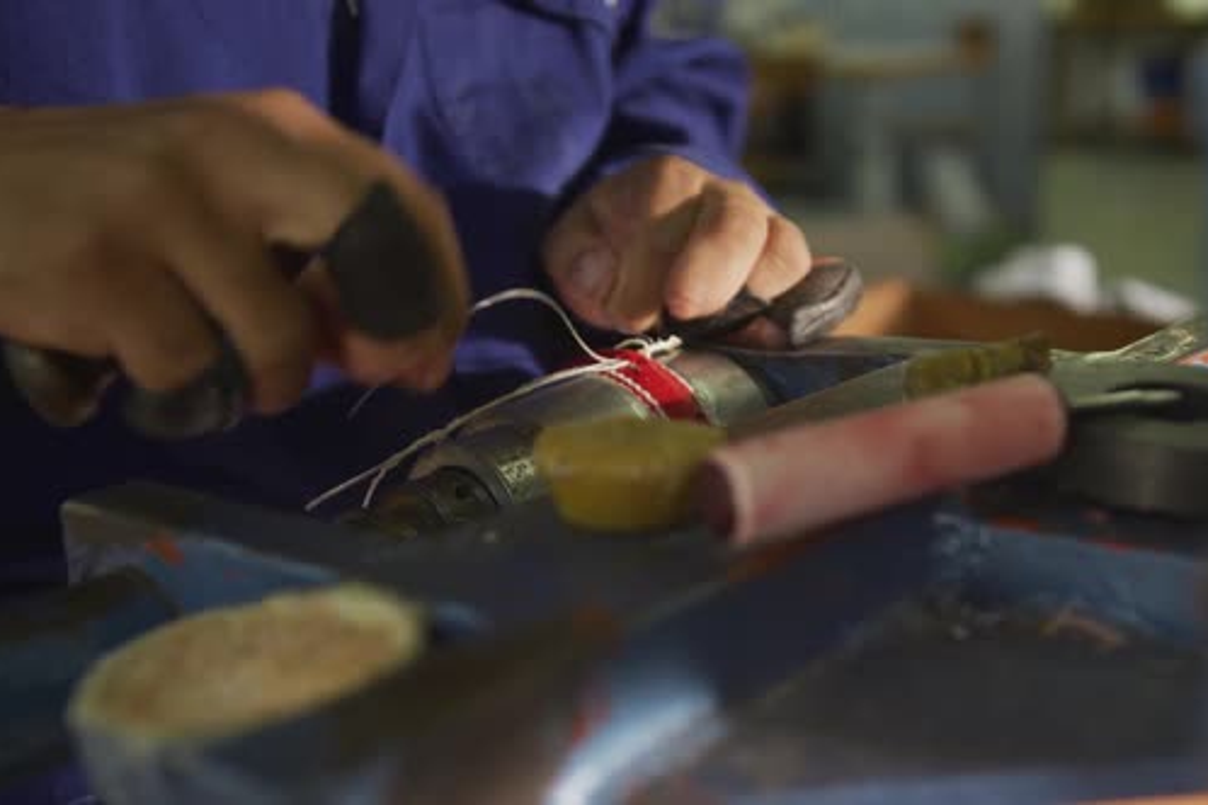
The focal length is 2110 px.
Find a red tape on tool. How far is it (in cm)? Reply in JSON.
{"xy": [653, 384], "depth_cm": 66.6}
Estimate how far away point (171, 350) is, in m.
0.506
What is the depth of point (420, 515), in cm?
57.9
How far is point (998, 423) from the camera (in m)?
0.515
